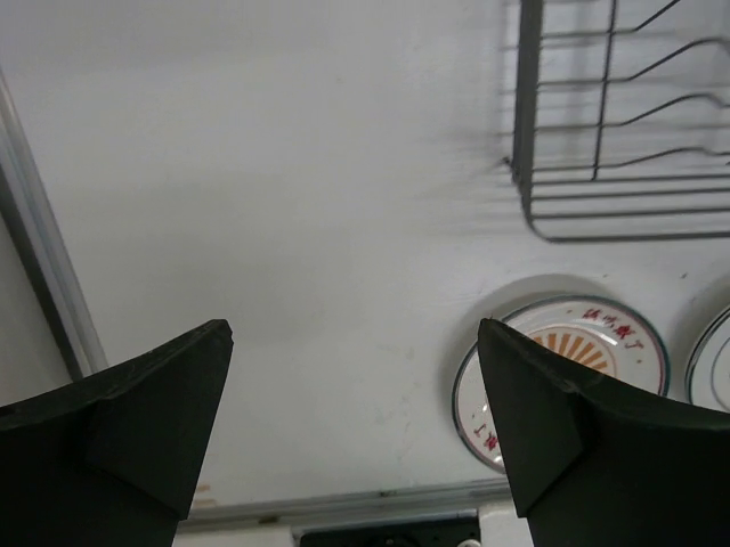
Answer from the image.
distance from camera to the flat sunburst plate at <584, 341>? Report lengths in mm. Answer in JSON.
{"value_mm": 405}
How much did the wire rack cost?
The photo doesn't show what the wire rack cost, so I can't tell.
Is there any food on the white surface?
No, there isn't.
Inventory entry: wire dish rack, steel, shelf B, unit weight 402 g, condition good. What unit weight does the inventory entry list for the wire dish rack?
402 g
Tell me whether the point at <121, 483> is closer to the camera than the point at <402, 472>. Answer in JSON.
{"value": true}
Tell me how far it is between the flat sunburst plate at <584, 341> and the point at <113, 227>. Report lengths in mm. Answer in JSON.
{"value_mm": 424}
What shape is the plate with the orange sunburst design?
The plate is round.
